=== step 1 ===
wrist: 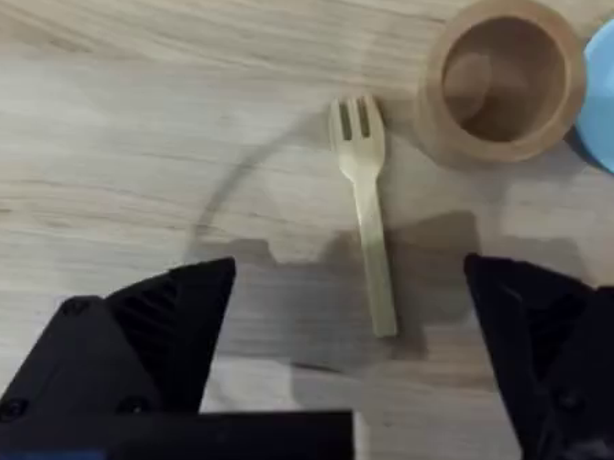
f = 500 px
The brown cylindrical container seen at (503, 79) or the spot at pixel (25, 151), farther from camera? The spot at pixel (25, 151) lies farther out.
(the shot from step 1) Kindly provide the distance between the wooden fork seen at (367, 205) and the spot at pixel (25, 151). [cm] Just about 17 cm.
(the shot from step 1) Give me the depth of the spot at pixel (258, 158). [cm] Its depth is about 24 cm.
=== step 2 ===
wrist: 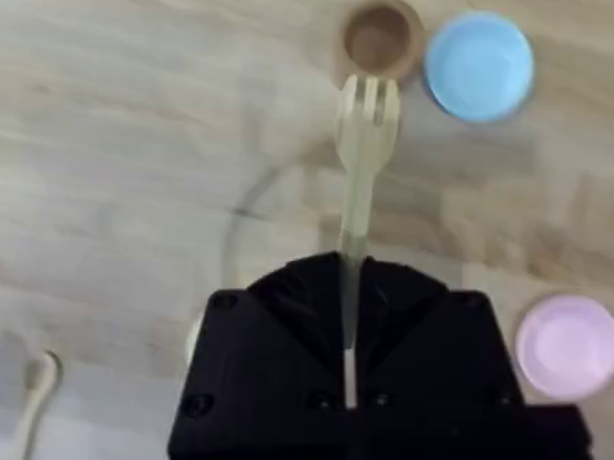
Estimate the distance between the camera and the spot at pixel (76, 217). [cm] I'd estimate 38 cm.
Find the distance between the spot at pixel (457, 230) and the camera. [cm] 37 cm or so.
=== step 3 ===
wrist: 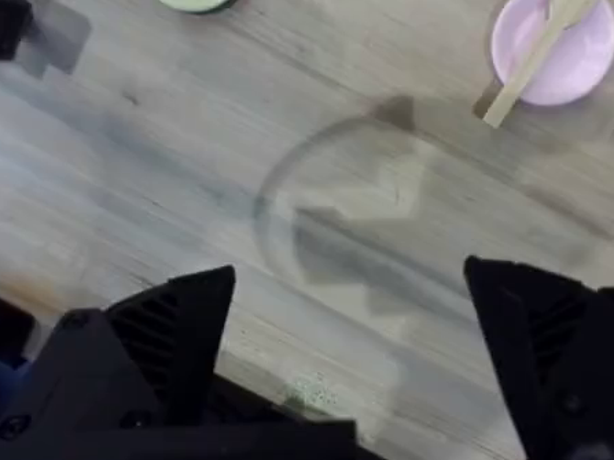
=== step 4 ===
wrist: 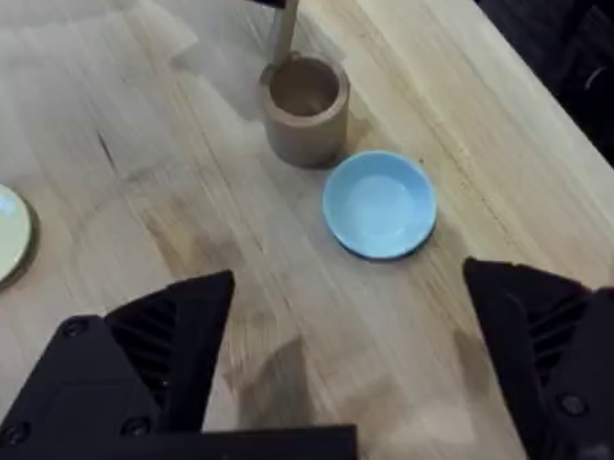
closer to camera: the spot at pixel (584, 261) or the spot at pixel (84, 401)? Looks like the spot at pixel (84, 401).
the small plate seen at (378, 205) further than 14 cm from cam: Yes.
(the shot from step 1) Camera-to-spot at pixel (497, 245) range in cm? Depth: 23 cm.
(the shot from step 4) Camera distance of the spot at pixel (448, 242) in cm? About 35 cm from the camera.
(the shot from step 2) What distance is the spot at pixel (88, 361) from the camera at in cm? The camera is 38 cm from the spot at pixel (88, 361).
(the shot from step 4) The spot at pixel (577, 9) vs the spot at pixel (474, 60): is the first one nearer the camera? No.
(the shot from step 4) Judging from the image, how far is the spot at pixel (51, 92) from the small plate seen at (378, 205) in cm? I'd say 26 cm.
